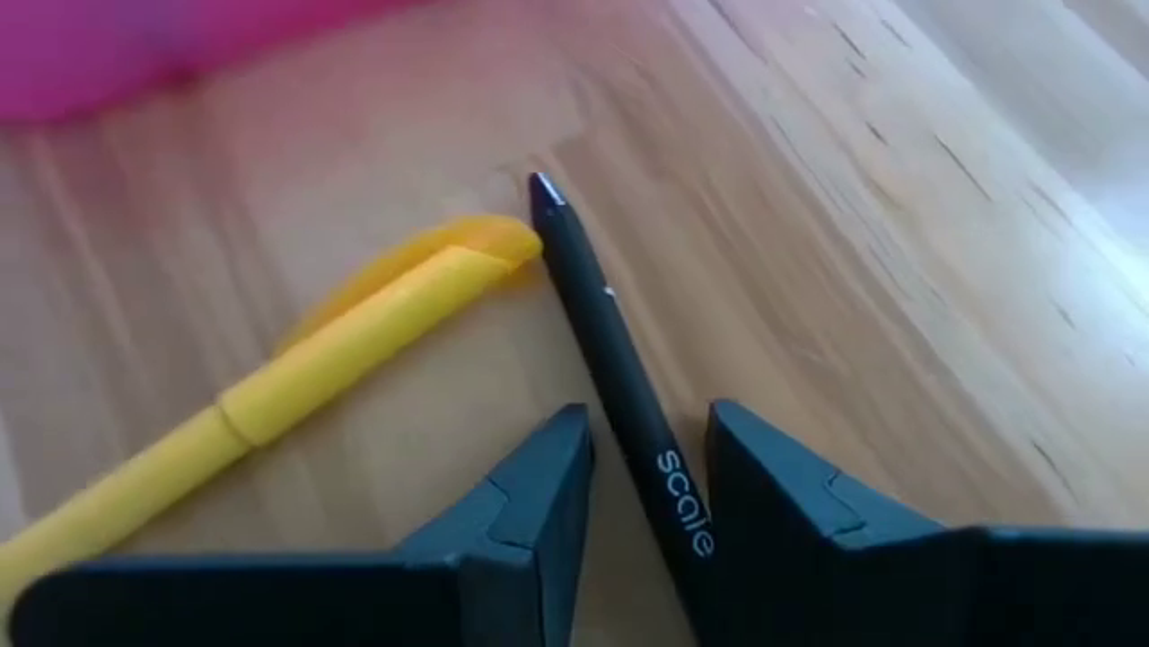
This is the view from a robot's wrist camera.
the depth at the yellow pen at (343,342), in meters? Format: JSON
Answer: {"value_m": 0.092}
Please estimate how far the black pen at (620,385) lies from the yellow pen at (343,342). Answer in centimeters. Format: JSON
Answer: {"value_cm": 4.4}
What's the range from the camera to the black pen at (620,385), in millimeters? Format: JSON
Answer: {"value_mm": 93}
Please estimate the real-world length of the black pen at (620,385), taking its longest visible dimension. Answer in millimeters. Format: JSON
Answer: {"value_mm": 73}
